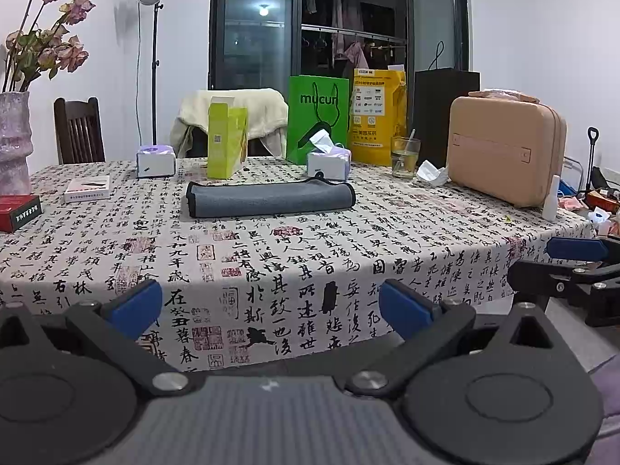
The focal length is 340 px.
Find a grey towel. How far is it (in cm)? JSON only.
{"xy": [271, 197], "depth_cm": 58.1}
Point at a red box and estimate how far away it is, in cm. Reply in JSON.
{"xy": [6, 211], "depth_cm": 44.0}
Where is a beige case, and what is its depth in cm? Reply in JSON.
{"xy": [506, 149], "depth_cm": 63.2}
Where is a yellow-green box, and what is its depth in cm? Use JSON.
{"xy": [226, 142], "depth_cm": 80.0}
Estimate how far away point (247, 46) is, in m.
2.405
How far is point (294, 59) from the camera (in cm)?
245.5
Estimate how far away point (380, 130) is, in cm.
103.4
